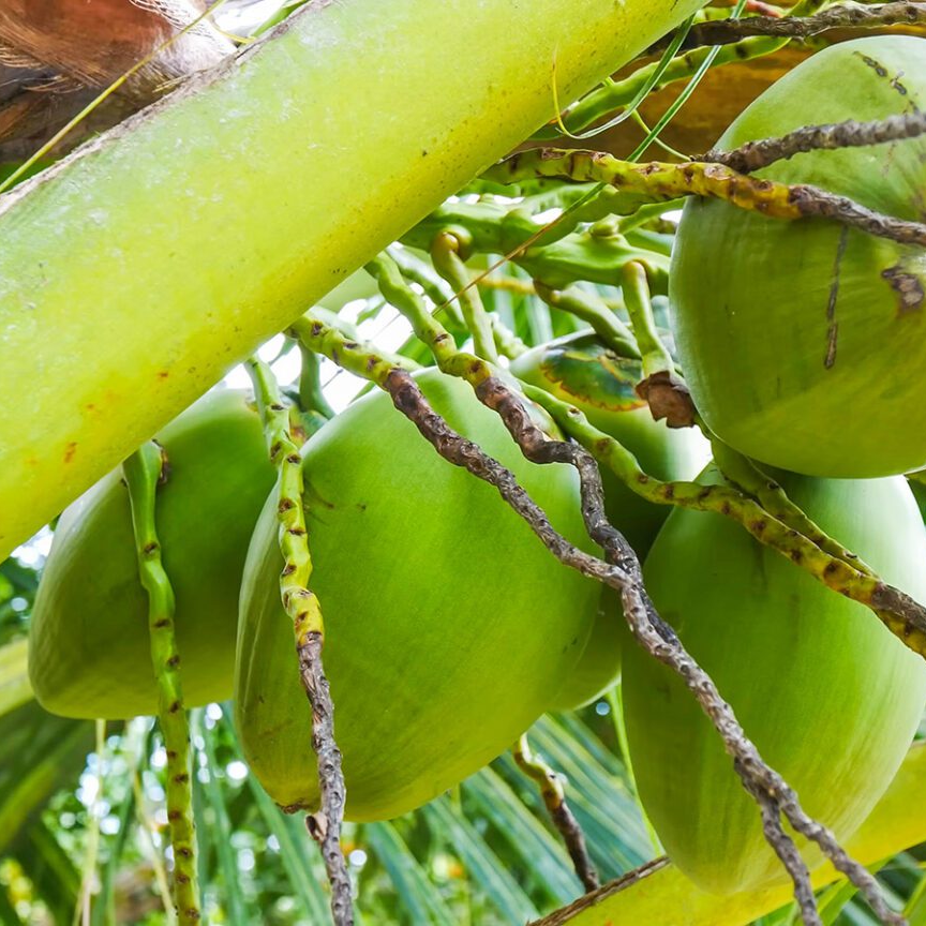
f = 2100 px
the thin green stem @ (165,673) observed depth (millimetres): 1106
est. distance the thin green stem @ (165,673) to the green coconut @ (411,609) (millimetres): 133
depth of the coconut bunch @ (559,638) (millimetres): 1142
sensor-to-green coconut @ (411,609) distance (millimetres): 1105
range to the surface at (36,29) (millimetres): 976
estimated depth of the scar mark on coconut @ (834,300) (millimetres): 987
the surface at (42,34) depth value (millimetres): 980
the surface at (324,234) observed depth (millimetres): 843
